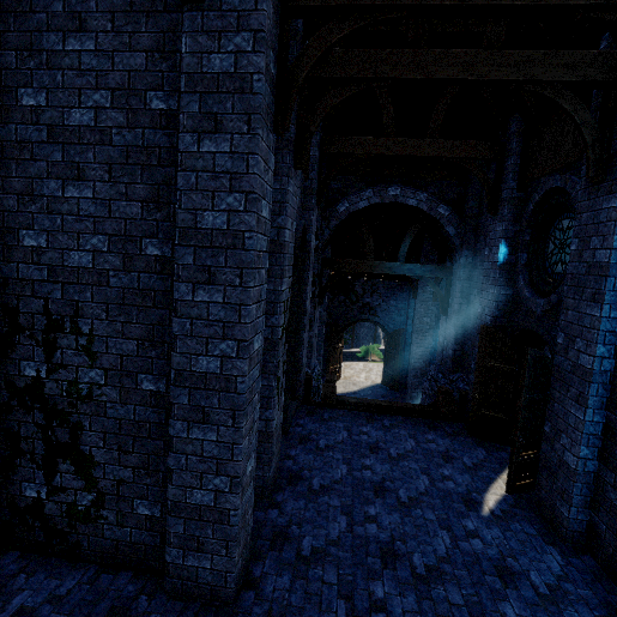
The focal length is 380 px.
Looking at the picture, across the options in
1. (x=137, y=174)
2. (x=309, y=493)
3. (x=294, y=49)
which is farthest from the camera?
(x=309, y=493)

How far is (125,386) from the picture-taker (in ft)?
14.6

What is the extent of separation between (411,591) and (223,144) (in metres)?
5.55

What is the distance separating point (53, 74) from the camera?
4.09 m

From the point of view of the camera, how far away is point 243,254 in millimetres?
3827

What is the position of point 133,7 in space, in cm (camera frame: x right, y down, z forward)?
(-184, -315, 392)

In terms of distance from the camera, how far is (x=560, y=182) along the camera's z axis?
711 cm

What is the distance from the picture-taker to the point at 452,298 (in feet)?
41.7

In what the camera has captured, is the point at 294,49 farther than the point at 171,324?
Yes

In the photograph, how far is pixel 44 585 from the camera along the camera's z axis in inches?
173

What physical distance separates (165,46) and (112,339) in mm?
3240

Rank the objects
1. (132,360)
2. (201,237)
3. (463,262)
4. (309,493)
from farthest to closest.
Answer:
(463,262)
(309,493)
(132,360)
(201,237)

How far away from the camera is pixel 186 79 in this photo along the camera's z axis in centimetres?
367

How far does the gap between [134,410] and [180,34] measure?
415 cm

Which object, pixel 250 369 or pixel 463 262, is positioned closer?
pixel 250 369

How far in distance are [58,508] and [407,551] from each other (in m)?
4.61

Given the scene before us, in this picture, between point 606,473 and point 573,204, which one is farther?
point 573,204

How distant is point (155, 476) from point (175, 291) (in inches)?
89.9

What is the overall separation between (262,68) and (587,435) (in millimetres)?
6313

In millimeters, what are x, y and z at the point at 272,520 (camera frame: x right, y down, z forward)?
(-546, 3163, 5785)

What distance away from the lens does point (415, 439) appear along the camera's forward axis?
29.1 feet

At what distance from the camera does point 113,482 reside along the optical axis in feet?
15.2

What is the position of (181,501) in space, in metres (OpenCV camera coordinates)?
(-1.40, 2.12, 4.23)
